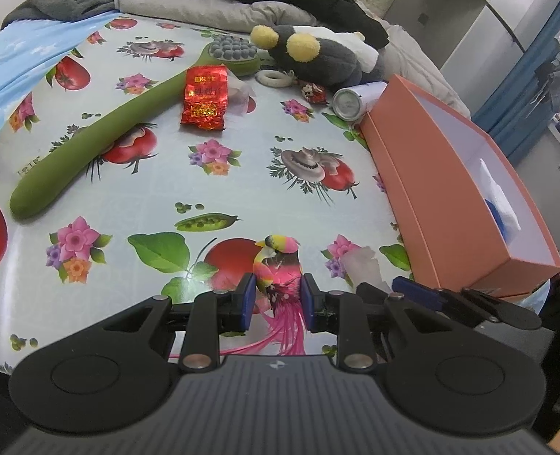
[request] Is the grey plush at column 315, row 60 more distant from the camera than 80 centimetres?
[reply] No
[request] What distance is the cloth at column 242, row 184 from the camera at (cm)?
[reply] That's 27.9 centimetres.
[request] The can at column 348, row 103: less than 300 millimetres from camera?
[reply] No
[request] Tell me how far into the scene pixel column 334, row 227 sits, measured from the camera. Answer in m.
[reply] 0.291 metres or so.
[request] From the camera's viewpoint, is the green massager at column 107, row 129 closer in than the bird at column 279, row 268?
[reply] No
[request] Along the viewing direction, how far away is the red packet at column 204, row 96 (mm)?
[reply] 312 millimetres from the camera.
